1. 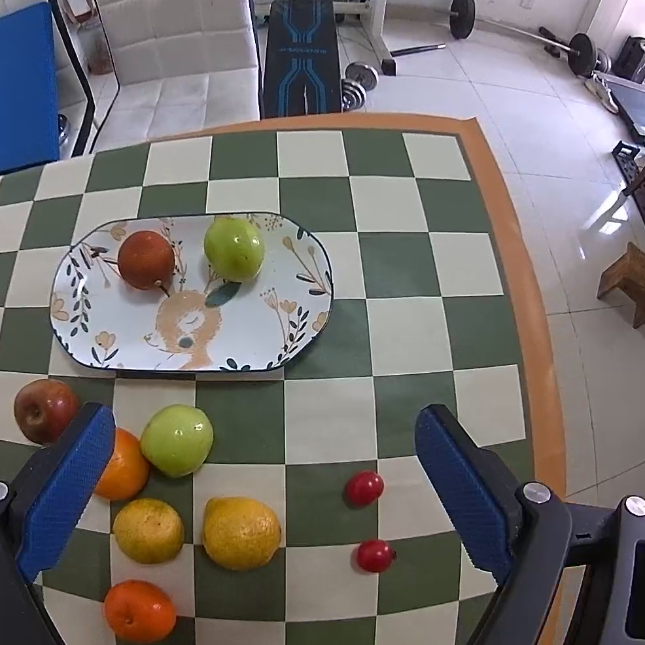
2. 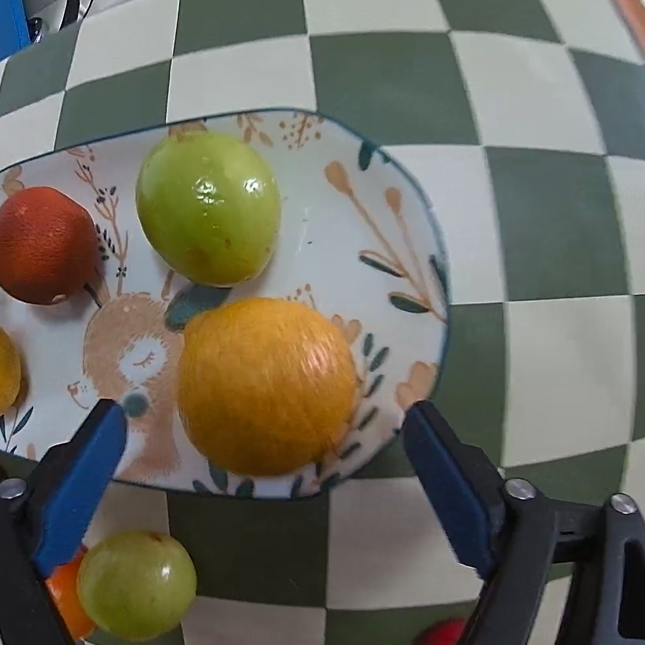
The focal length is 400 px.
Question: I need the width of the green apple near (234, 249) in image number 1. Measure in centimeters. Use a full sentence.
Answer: Side to side, the width of the green apple near (234, 249) in image number 1 is about 5.5 centimetres.

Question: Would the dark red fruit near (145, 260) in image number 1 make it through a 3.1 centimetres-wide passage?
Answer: Nope

